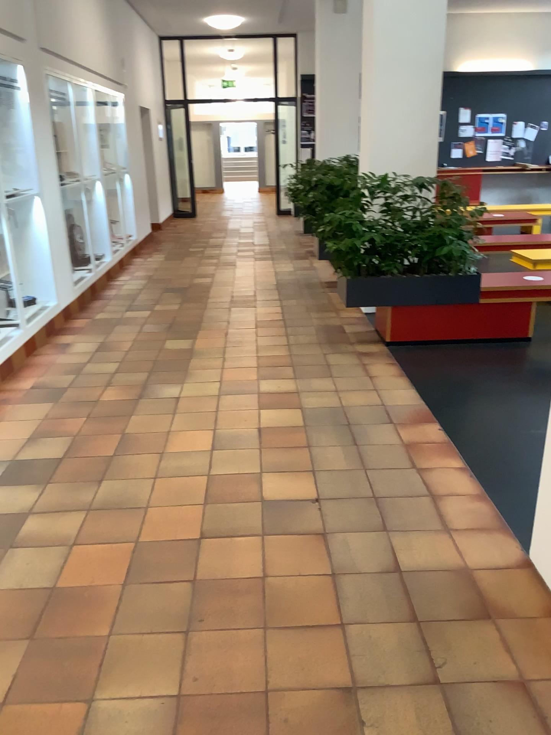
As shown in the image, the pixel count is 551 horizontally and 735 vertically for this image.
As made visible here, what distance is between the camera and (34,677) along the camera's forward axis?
6.00ft

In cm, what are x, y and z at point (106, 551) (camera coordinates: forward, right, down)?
(239, -66, 75)

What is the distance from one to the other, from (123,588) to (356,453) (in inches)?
53.1

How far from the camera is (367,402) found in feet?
12.1

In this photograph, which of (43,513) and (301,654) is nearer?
(301,654)

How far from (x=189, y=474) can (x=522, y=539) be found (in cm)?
149

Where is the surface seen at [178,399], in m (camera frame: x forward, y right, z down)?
(3.80, -0.60, 0.25)

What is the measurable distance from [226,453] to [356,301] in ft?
6.35

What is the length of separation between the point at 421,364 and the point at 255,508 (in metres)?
2.09

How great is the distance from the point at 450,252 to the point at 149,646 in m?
3.40

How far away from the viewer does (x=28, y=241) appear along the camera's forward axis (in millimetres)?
4680

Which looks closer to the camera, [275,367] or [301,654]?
[301,654]

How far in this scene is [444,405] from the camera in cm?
364

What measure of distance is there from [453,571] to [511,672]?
0.45 metres

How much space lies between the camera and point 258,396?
379 centimetres

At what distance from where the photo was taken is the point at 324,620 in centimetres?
201

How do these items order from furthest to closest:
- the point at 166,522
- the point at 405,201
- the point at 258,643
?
the point at 405,201 > the point at 166,522 > the point at 258,643

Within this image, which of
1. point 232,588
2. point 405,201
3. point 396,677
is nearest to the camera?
point 396,677

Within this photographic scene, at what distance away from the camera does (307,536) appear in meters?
2.44

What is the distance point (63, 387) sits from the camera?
13.3ft

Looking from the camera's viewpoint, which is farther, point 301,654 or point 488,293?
point 488,293

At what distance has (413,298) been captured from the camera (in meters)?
4.59

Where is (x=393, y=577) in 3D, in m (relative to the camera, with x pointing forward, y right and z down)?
(2.20, 0.43, 0.79)
